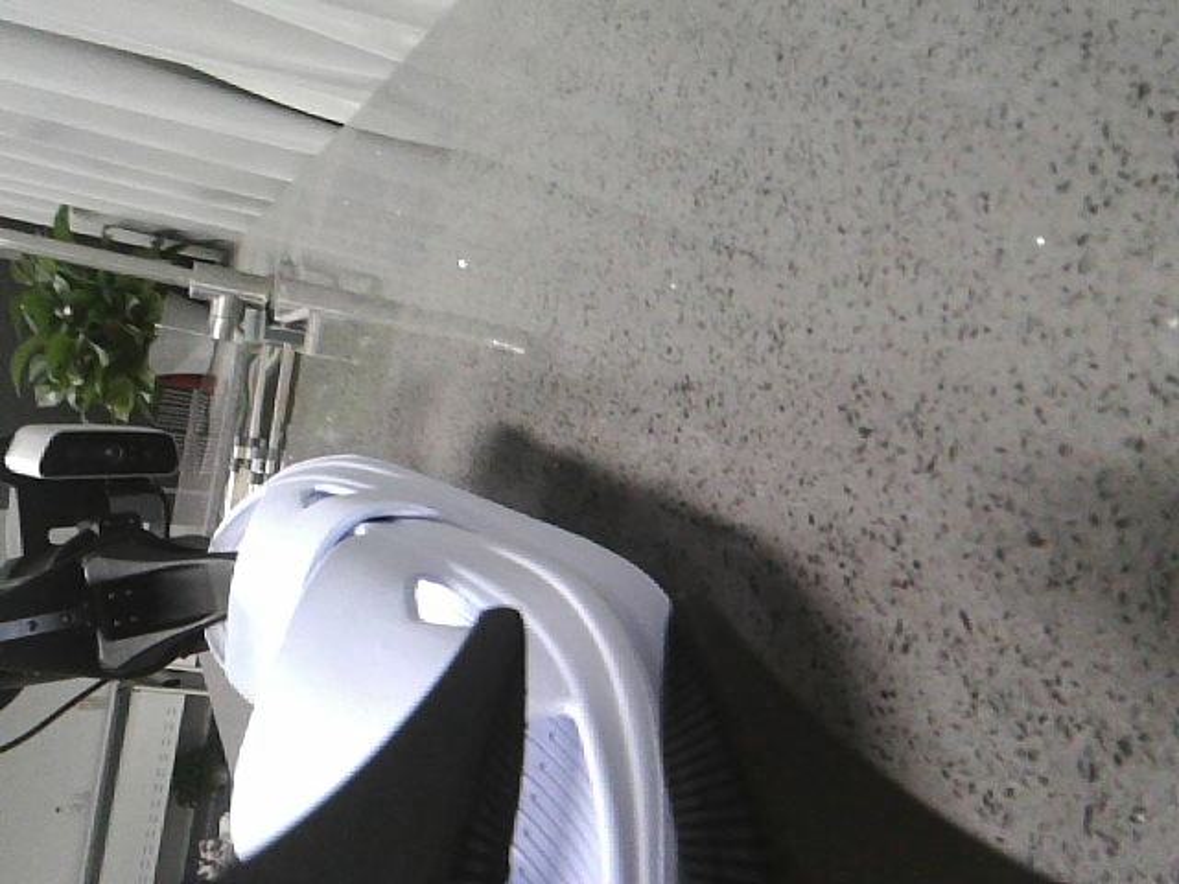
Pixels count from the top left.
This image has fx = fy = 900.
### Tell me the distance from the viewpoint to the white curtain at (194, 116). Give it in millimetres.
897 millimeters.

